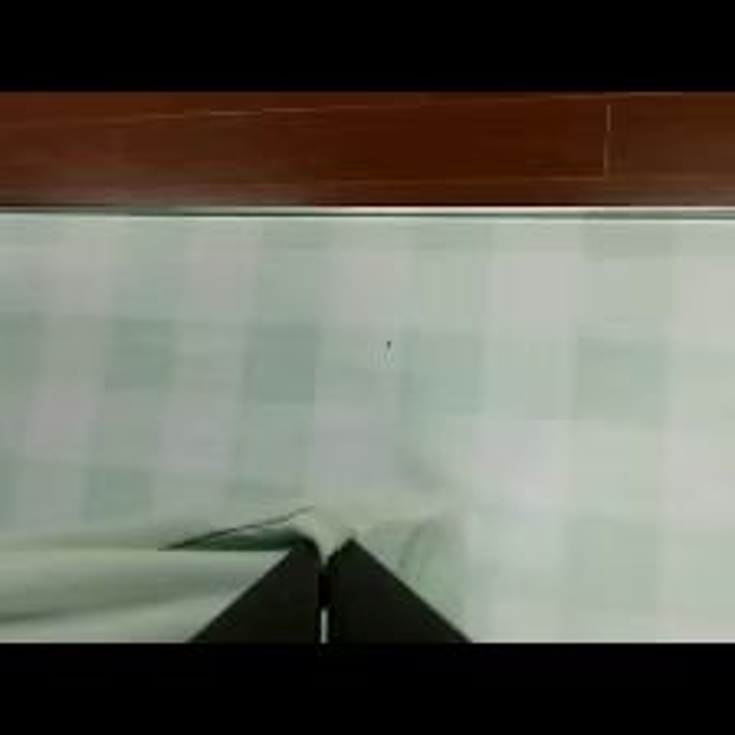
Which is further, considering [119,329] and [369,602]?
[119,329]

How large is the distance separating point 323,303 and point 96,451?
0.459 feet

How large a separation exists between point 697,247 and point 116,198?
0.955ft

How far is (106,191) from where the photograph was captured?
1.355ft

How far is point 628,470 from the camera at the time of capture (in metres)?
0.322

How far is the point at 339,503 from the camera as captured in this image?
1.157ft

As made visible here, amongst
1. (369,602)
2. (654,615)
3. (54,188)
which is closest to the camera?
(369,602)

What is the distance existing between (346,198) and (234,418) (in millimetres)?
124

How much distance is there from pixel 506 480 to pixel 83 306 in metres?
0.239

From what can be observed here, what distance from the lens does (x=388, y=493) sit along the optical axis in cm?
34.7

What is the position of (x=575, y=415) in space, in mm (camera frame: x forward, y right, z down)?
(332, 113, 2)

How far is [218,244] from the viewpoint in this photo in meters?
0.392

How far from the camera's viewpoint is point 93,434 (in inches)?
15.45

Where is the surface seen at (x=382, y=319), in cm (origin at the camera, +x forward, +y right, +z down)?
(36.3, 3.0, -4.3)

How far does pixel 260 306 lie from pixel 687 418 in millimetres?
203

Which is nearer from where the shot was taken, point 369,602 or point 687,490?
point 369,602

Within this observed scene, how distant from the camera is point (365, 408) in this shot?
1.174 ft

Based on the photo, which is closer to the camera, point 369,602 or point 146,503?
point 369,602

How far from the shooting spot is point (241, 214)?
39.1cm

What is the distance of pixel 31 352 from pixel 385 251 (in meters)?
0.199

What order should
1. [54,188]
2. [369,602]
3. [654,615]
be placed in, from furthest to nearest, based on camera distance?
[54,188], [654,615], [369,602]

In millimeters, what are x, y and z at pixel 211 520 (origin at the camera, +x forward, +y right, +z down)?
(367, -52, 54)

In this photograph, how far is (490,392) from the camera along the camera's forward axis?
0.344 meters
